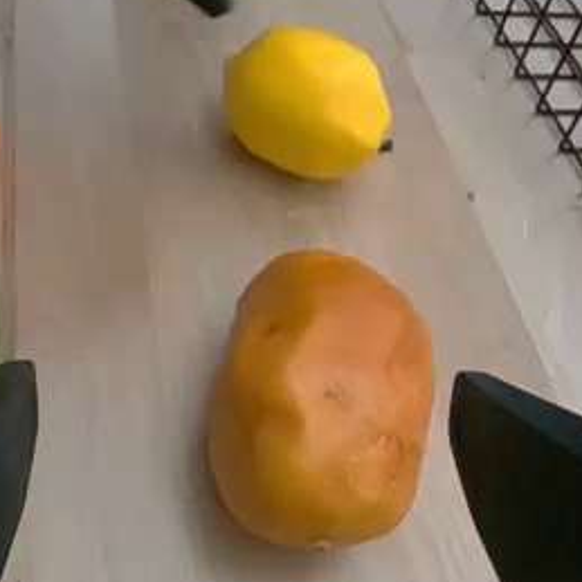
For my lab report, what is the width of the orange fruit?
5.8 centimeters.

Measure the orange fruit for me, longest side.
8.3 centimeters.

What's the depth of the orange fruit in this frame?
18.2 centimeters.

